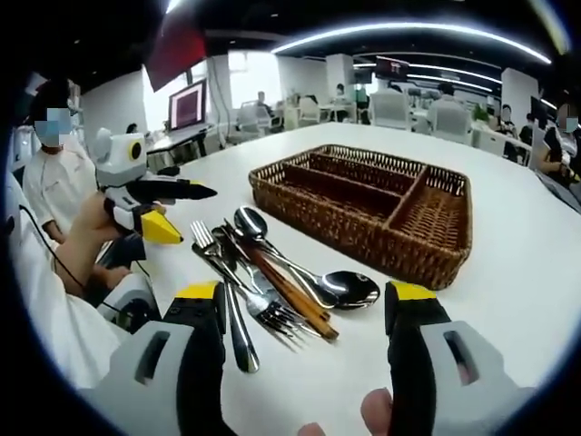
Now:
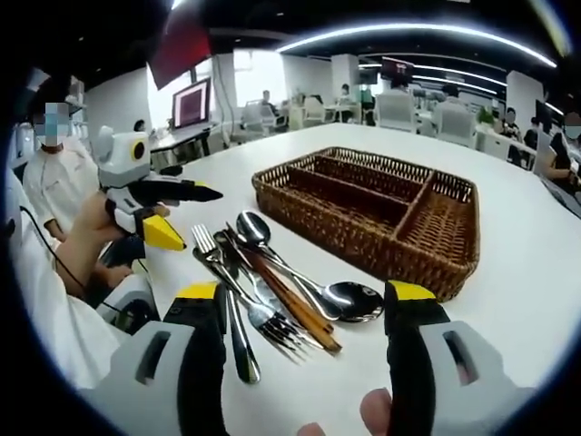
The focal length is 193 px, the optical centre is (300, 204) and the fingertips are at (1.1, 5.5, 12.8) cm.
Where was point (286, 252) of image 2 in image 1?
[283, 244]
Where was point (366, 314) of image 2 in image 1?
[360, 300]
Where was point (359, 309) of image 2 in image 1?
[354, 295]
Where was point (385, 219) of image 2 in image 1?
[379, 212]
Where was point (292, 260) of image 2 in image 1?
[289, 252]
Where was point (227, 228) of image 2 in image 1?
[225, 224]
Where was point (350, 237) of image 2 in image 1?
[345, 229]
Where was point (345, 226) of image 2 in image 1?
[339, 218]
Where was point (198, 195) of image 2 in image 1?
[193, 193]
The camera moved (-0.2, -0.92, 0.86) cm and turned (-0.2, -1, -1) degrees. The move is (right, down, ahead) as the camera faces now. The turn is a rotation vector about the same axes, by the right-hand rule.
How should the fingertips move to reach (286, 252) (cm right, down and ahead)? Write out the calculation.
Match in image 1: (283, 244)
Lens distortion: small
Corrected for the turn = (283, 244) rotated by (0.2, 1, 1) degrees = (286, 243)
Disparity in y = 243 - 252 = -9 px, too small to triangulate
Depth by eye ≈ 24.6 cm
Right of the camera ≈ -1.8 cm
Down from the camera ≈ 6.3 cm
Offset = (right, down, depth) - fingertips = (-1.8, 6.3, 24.6) - (1.1, 5.5, 12.8) = (-2.9, 0.8, 11.8) cm
Is that point where the fingertips would close? no
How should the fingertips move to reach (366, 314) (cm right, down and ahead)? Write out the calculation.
Match in image 1: (360, 300)
Lens distortion: too large to triangulate
Depth by eye ≈ 13.9 cm
Right of the camera ≈ 5.7 cm
Down from the camera ≈ 9.5 cm
Offset = (right, down, depth) - fingertips = (5.7, 9.5, 13.9) - (1.1, 5.5, 12.8) = (4.6, 4.0, 1.1) cm
Is that point where the fingertips would close? no
